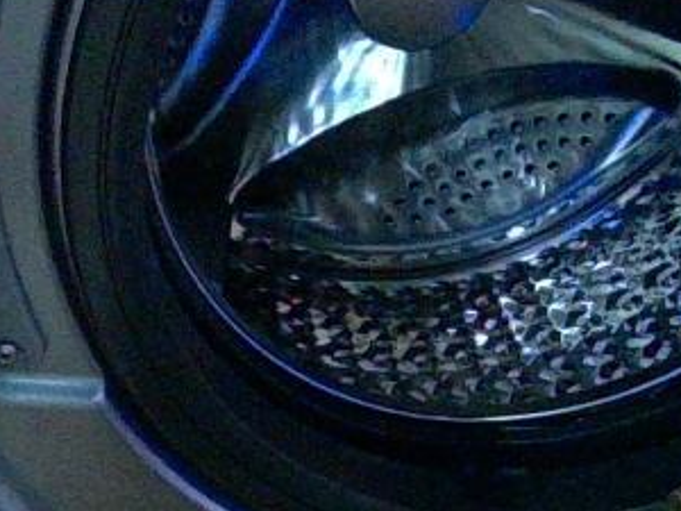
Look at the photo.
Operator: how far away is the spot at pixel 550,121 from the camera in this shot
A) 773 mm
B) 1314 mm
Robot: A
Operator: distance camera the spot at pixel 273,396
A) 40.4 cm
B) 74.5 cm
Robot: A
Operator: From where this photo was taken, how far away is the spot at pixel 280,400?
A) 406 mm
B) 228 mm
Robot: A
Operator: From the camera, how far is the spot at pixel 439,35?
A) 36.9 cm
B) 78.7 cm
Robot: B
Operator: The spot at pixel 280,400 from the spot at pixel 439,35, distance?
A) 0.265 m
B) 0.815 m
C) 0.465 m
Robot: C
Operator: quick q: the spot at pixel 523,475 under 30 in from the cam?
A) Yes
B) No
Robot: A
